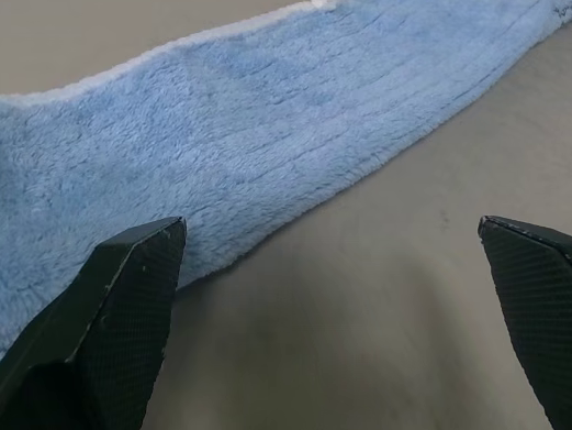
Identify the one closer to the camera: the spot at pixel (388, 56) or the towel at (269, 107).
towel at (269, 107)
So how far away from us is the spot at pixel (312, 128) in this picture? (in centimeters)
16.3
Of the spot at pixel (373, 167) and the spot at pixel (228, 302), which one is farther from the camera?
spot at pixel (373, 167)
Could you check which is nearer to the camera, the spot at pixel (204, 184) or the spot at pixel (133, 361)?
spot at pixel (133, 361)
